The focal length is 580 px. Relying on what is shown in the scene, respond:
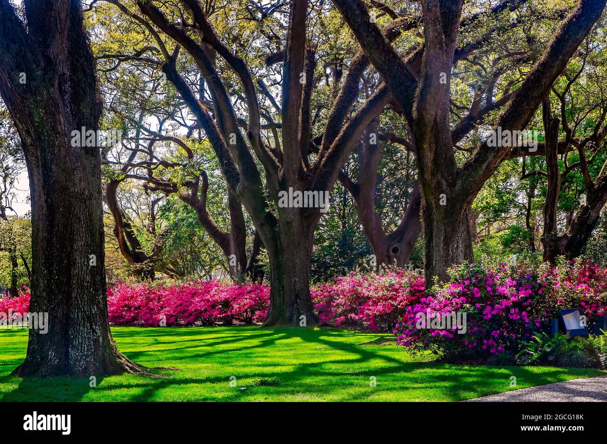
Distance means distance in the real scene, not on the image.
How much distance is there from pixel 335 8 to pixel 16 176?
13572 millimetres

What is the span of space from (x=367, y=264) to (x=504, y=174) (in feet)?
30.1

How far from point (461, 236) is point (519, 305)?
249 centimetres

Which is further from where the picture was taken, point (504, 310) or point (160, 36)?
point (160, 36)

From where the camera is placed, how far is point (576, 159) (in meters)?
27.0

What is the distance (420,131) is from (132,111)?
1318cm

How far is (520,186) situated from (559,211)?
6.98ft

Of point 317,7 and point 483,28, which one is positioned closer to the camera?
point 483,28

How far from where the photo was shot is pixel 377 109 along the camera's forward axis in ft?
50.0

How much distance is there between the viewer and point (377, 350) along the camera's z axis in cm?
1095

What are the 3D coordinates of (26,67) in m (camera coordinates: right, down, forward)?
(-3.53, -1.97, 7.43)

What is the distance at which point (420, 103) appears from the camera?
10836mm

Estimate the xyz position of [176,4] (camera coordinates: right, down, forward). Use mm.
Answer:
(-3541, -6065, 16266)

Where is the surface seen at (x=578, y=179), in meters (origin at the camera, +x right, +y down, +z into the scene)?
(11.74, -1.80, 24.88)

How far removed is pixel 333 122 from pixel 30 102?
33.9 ft

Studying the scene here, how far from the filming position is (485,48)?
15.9m

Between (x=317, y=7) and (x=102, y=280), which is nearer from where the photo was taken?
(x=102, y=280)

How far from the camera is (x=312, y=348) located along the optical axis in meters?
11.6

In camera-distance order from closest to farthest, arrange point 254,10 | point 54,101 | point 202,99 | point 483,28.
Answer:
point 54,101
point 483,28
point 254,10
point 202,99

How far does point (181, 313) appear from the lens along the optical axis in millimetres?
21219

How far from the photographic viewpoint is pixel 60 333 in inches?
297

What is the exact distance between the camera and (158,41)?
1505cm

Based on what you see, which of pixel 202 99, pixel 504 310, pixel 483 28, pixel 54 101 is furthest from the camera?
pixel 202 99
